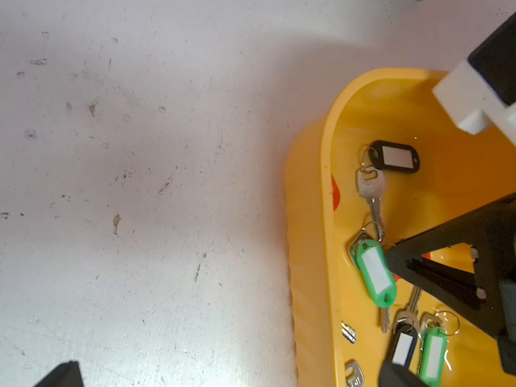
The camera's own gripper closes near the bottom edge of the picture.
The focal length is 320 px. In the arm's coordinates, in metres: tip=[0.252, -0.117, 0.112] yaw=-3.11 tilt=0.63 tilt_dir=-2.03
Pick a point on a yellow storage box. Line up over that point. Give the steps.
Yellow storage box: pixel (422, 199)
Going straight down, the gripper lands at: (173, 307)
Offset right in the picture ≈ 0.197 m
Offset up in the picture ≈ 0.066 m
Picture right, in the arm's axes = (cos(yaw), sin(yaw)) = (cos(-3.11), sin(-3.11)) = (-1.000, -0.032)
Picture up, in the arm's axes = (-sin(yaw), cos(yaw)) = (0.032, -1.000)
Move = offset right * picture right + offset up * picture up = 0.197 * (-1.000, -0.032) + 0.066 * (0.032, -1.000) = (-0.195, -0.072) m
Target = tip + move = (0.252, -0.117) + (-0.195, -0.072) = (0.057, -0.189) m
Distance to move = sqrt((-0.195)^2 + (-0.072)^2) = 0.208 m
Lined up already (within 0.02 m)? 0.208 >= 0.02, so no
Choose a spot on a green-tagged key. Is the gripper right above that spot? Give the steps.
Green-tagged key: pixel (434, 334)
Going straight down, the gripper lands at: (173, 307)
Offset right in the picture ≈ 0.201 m
Offset up in the picture ≈ -0.033 m
Picture right, in the arm's axes = (cos(yaw), sin(yaw)) = (cos(-3.11), sin(-3.11)) = (-1.000, -0.032)
Picture up, in the arm's axes = (-sin(yaw), cos(yaw)) = (0.032, -1.000)
Move = offset right * picture right + offset up * picture up = 0.201 * (-1.000, -0.032) + (-0.033) * (0.032, -1.000) = (-0.202, 0.027) m
Target = tip + move = (0.252, -0.117) + (-0.202, 0.027) = (0.050, -0.090) m
Distance to move = sqrt((-0.202)^2 + 0.027^2) = 0.204 m
Lined up (within 0.02 m)? 0.204 >= 0.02, so no
